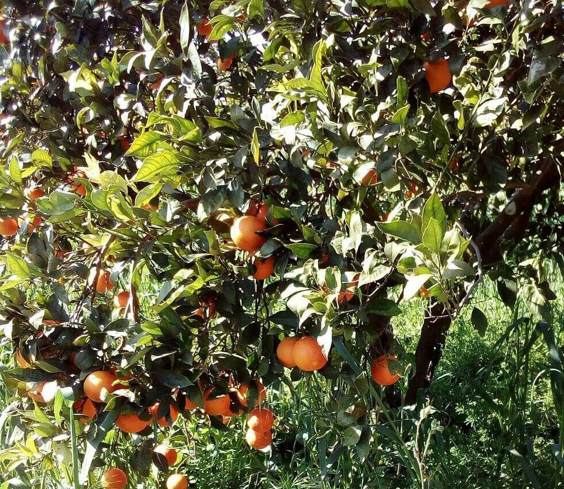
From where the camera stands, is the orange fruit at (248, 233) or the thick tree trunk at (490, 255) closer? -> orange fruit
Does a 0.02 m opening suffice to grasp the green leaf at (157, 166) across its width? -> no
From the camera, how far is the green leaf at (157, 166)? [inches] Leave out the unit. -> 74.4
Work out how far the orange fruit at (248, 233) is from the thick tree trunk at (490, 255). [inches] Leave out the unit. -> 37.3
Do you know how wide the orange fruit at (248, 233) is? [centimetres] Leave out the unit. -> 7.3
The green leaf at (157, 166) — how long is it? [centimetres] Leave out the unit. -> 10.0
